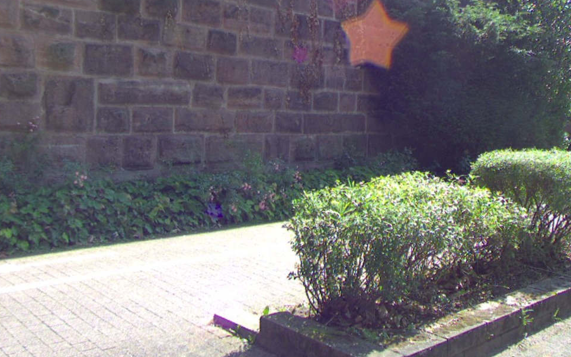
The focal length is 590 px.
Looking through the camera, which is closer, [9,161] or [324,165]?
[9,161]

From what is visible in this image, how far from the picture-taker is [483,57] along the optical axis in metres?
11.1

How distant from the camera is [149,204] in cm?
671

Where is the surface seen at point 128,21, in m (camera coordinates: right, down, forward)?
(-2.10, -2.01, 7.62)

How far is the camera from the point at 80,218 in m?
6.02

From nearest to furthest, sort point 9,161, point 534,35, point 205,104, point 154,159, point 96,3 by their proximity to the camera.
point 9,161
point 96,3
point 154,159
point 205,104
point 534,35

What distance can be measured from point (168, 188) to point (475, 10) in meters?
7.22

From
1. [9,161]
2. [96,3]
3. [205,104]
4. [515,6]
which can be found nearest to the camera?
[9,161]

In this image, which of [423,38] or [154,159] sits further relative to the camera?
[423,38]

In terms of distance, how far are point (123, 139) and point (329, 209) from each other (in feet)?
9.73

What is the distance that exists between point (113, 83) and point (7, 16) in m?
1.52

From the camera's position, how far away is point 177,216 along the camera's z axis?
6.77 m

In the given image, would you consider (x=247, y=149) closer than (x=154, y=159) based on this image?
No

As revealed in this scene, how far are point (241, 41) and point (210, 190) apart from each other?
9.60ft

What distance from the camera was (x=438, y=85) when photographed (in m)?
11.0

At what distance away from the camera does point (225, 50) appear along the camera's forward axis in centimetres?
880

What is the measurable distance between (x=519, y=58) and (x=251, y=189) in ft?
21.7

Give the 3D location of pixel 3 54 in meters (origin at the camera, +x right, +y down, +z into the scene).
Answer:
(-3.27, -1.38, 6.56)

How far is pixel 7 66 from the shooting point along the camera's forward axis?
6618 mm

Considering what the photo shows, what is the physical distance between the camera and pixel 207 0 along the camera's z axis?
8.46m

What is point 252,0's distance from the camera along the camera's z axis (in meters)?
9.09

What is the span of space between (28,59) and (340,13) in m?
5.74

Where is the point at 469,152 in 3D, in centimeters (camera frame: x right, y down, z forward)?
(362, -51, 1184)
